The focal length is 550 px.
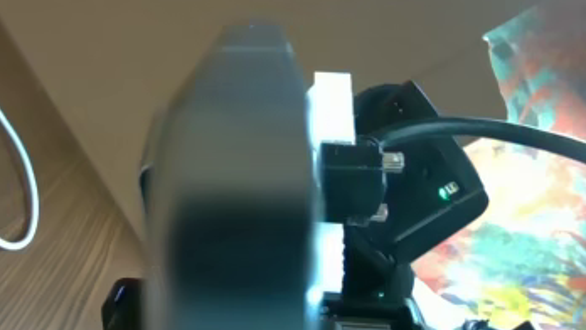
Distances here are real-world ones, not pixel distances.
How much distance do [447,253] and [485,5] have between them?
6.030ft

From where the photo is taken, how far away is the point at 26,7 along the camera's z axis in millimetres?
821

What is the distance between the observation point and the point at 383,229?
0.222 meters

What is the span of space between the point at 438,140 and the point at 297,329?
0.569 ft

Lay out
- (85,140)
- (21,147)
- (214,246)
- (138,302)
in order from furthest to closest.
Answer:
1. (85,140)
2. (21,147)
3. (138,302)
4. (214,246)

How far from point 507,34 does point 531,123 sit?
1.274 ft

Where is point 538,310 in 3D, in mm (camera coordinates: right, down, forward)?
(1156, 695, 2614)

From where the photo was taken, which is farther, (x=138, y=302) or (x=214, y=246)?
(x=138, y=302)

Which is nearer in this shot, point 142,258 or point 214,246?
point 214,246

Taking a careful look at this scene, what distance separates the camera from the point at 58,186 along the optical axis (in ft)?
2.463

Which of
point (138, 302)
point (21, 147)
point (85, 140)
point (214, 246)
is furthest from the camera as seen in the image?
point (85, 140)

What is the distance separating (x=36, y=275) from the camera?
0.600 meters

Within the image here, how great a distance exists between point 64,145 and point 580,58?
2.211 meters

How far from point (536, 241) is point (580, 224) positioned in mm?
199

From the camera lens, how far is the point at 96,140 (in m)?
0.890

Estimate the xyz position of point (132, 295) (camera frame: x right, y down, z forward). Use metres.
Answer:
(-0.051, 0.041, 0.167)

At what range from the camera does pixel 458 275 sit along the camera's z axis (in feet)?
8.455

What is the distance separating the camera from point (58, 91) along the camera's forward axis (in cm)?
86.0

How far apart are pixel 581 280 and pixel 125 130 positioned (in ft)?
7.952

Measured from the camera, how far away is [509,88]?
2.399 metres

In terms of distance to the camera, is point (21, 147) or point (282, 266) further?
point (21, 147)

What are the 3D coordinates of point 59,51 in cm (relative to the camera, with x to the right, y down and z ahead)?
(-36.4, -17.6, 84.3)

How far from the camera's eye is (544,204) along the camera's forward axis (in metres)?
2.506
